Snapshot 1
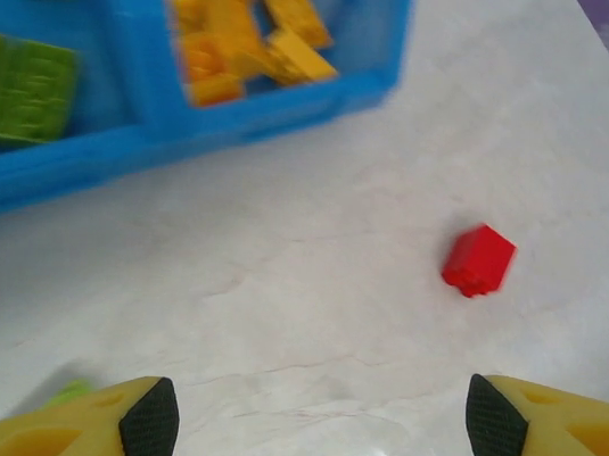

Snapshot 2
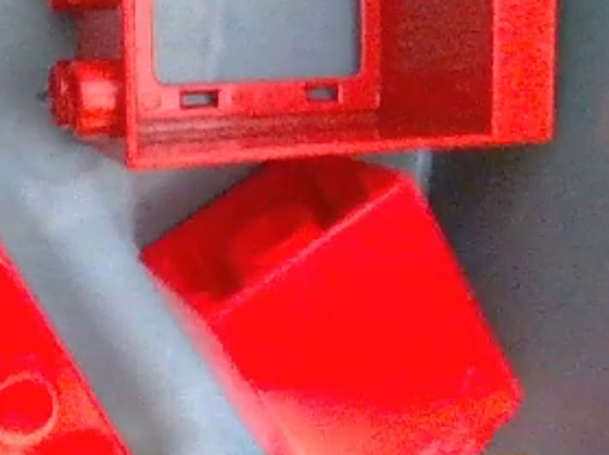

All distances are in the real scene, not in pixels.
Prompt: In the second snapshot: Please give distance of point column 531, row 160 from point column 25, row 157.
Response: 2.9 inches.

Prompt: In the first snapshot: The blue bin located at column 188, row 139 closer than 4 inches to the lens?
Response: No.

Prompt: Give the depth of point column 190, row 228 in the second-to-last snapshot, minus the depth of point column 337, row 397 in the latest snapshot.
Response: 7.0 inches.

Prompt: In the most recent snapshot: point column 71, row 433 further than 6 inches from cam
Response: No.

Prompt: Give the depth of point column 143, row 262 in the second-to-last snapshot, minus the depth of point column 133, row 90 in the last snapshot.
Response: 7.1 inches.

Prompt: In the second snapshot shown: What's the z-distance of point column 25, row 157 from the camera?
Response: 4.7 inches.

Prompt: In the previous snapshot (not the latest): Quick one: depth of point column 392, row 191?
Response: 13.2 inches.

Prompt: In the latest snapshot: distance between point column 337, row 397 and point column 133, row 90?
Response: 1.8 inches.

